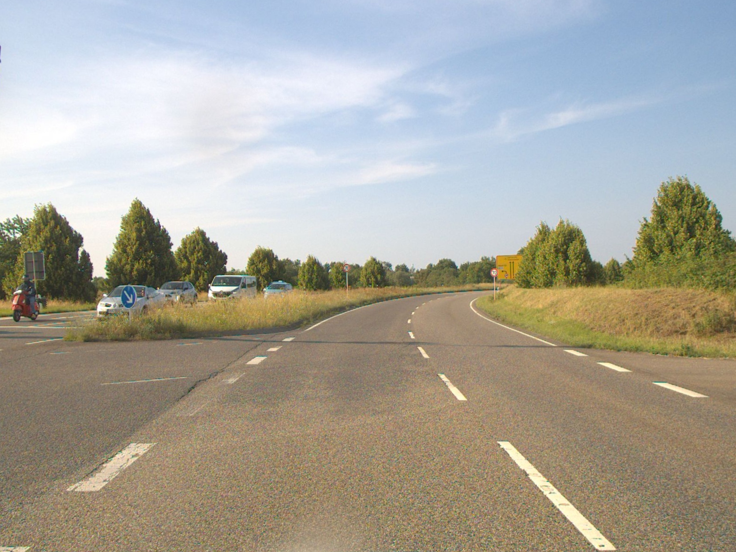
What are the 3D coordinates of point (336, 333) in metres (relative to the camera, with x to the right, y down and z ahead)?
(-1.00, 1.73, 23.88)

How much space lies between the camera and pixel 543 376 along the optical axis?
1337 cm

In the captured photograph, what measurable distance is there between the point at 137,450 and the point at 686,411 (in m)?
6.85

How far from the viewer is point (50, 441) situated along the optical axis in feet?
23.8

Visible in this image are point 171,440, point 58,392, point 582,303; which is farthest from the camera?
point 582,303

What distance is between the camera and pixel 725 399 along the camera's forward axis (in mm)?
10883

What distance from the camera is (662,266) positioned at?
29889 mm

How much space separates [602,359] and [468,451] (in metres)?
10.3

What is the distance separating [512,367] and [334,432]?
24.2ft

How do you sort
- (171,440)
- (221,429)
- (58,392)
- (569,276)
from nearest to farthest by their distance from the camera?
(171,440), (221,429), (58,392), (569,276)

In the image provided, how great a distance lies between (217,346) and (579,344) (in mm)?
9619

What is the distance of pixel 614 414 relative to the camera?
944cm

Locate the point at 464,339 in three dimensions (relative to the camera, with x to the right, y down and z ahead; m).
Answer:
(2.80, 1.75, 22.05)

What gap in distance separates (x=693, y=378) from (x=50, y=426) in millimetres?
10399

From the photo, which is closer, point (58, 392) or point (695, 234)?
point (58, 392)

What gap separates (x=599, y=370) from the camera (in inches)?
562

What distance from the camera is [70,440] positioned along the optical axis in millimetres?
7340

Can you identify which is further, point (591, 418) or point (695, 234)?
point (695, 234)

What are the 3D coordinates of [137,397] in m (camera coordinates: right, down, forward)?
(-3.16, 1.59, 10.32)

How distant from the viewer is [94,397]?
1032 centimetres

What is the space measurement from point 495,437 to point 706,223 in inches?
1306

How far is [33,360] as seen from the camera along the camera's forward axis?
14881 mm

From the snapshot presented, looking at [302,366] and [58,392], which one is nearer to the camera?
[58,392]
